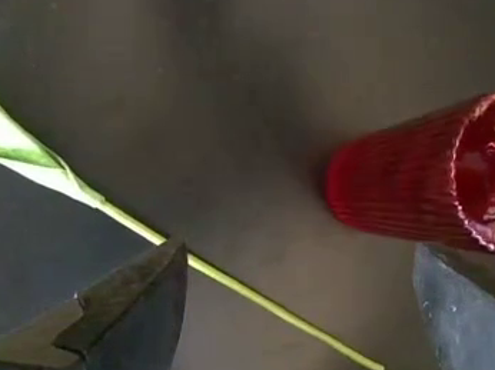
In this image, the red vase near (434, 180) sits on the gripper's right.
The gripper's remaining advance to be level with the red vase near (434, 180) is 5cm.
